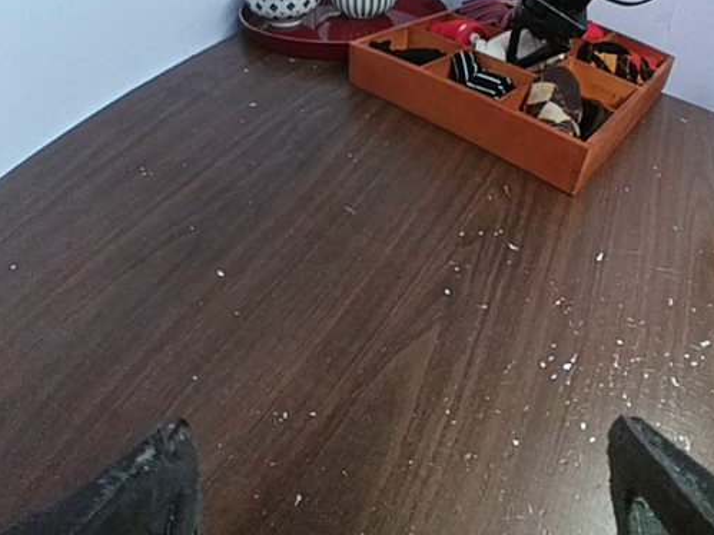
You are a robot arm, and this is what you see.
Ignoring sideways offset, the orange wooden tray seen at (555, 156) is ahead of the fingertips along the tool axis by 305 millimeters.
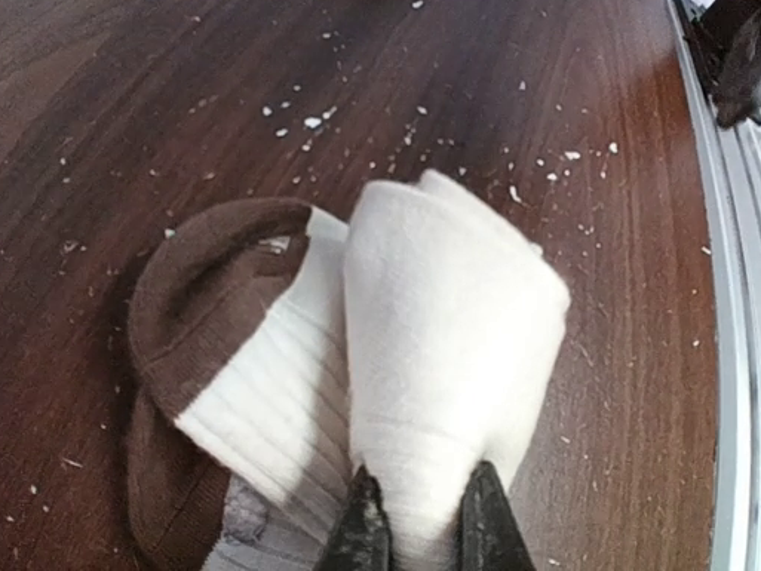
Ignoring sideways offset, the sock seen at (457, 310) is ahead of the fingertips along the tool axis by 14 millimeters.
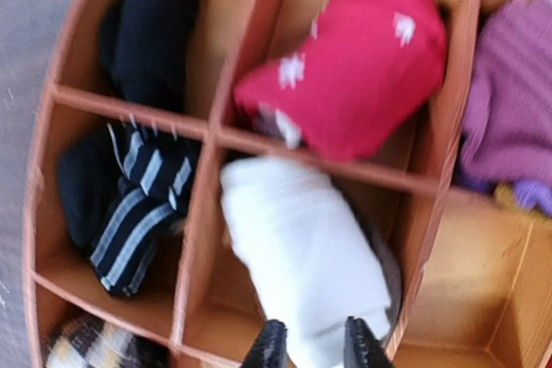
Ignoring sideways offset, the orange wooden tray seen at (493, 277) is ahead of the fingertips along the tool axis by 52 millimeters.
